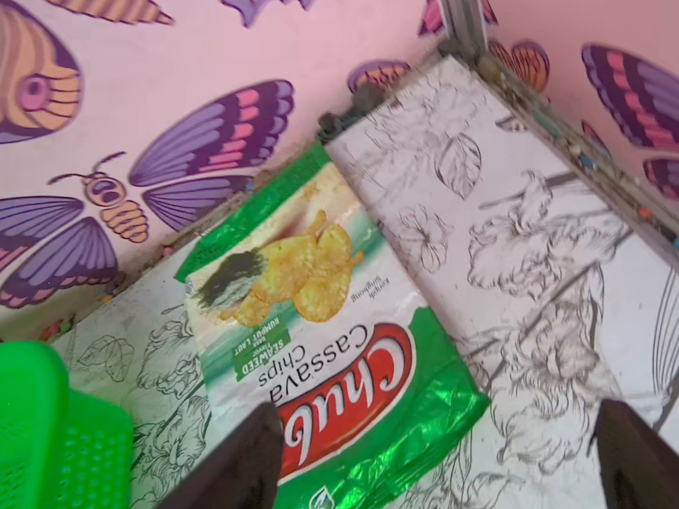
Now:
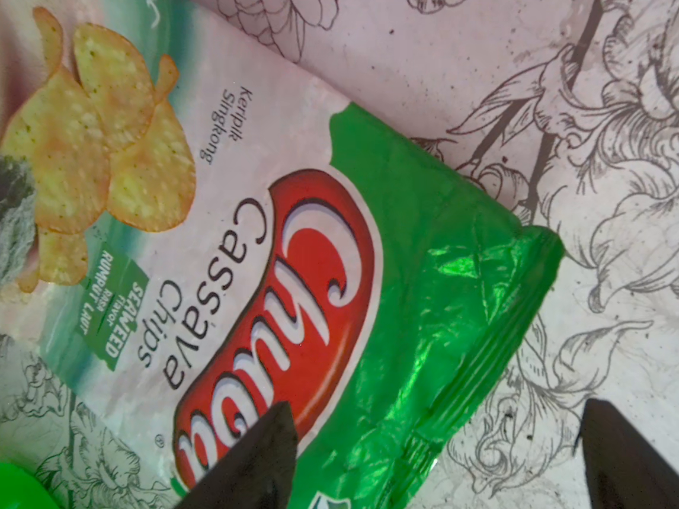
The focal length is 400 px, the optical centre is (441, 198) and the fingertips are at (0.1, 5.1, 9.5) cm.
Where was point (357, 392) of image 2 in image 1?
[371, 436]
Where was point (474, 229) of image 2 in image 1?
[457, 380]
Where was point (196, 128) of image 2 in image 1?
[356, 284]
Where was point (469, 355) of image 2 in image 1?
[430, 446]
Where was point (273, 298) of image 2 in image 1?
[351, 375]
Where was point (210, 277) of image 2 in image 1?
[323, 352]
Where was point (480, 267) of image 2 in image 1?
[453, 400]
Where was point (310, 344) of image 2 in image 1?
[359, 404]
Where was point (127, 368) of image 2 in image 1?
[247, 382]
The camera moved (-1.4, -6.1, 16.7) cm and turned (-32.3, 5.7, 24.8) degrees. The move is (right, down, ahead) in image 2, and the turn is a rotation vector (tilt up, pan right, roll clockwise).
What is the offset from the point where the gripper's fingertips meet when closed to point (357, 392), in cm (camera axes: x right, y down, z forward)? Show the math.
In image 1: (371, 436)
Lens distortion: small
Corrected for the turn = (371, 436) rotated by (32.3, -5.7, -24.8) degrees = (391, 208)
Disparity in y = 208 - 392 = -184 px
Pixels from centre = 208 - 198 = 10 px
Depth = (focal length * move down - pixels from centre * move ahead) / disparity = (400 * (-6.1) - 10 * 16.7) / (-184) = (-2440 - 167) / (-184) = -2607 / (-184) = 14.2 cm
Right of the camera ~ -3.0 cm
Down from the camera ~ 6.4 cm
Offset = (right, down, depth) - fingertips = (-3.0, 6.4, 14.2) - (0.1, 5.1, 9.5) = (-3.1, 1.3, 4.7) cm
Would closing now pinch that exact spot? no
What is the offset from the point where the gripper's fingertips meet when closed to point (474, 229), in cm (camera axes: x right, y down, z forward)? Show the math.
In image 1: (457, 380)
Lens distortion: small, but non-square pixels can throw off triangulation
Estimated depth ~ 12.3 cm
Right of the camera = (x - centre x) * depth / focal length = (474 - 441) * 12.3 / 400 = 1.0 cm
Down from the camera = (y - centre y) * depth / focal length = (229 - 198) * 12.3 / 400 = 1.0 cm
Offset = (right, down, depth) - fingertips = (1.0, 1.0, 12.3) - (0.1, 5.1, 9.5) = (0.9, -4.1, 2.8) cm
Would closing now pinch that exact spot? no
